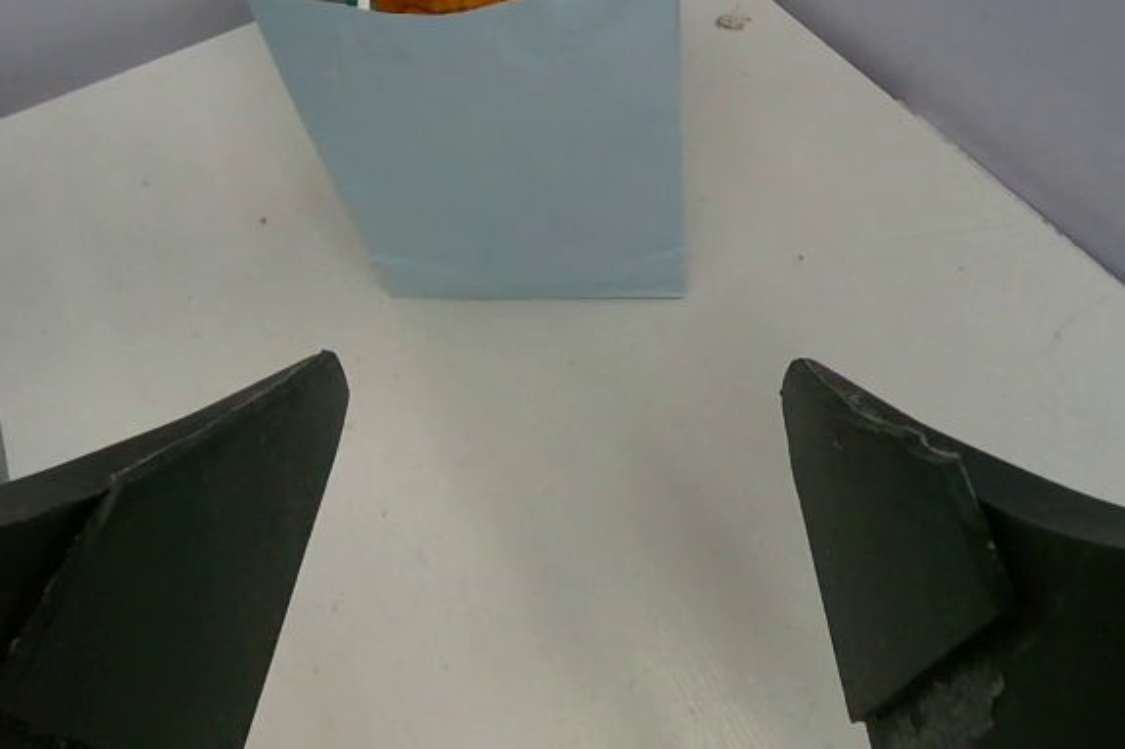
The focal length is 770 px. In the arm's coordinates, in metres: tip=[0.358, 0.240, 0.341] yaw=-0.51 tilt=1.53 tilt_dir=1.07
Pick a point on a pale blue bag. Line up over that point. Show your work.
Pale blue bag: at (497, 143)
Spot straight below the gripper: (605, 680)
Gap right in the picture ≈ -0.052 m
Gap up in the picture ≈ 0.224 m
Picture right, in the arm's axes = (cos(yaw), sin(yaw)) = (cos(-0.51), sin(-0.51)) = (0.873, -0.488)
Picture up, in the arm's axes = (-sin(yaw), cos(yaw)) = (0.488, 0.873)
Move = gap right × picture right + gap up × picture up = -0.052 × (0.873, -0.488) + 0.224 × (0.488, 0.873) = (0.064, 0.221) m
Goal = tip + move = (0.358, 0.240) + (0.064, 0.221) = (0.422, 0.461) m
Distance to move = √(0.064² + 0.221²) = 0.230 m
Already lined up (within 0.02 m)? 0.230 ≥ 0.02, so no
